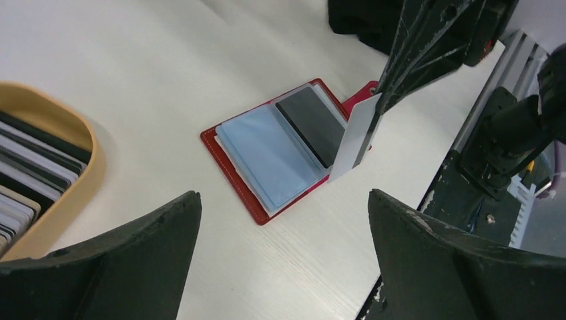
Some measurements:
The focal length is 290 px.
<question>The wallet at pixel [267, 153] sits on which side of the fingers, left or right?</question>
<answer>left</answer>
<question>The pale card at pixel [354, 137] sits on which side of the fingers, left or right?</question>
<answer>right</answer>
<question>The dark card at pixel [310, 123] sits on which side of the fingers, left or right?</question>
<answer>right</answer>
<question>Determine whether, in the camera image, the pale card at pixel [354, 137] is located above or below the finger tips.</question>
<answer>above</answer>
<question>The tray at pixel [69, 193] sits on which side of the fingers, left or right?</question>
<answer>left</answer>
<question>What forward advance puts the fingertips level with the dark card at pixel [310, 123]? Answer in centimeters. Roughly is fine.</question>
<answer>14 centimeters</answer>
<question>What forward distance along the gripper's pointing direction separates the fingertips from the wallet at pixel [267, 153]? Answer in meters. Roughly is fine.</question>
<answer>0.10 meters</answer>
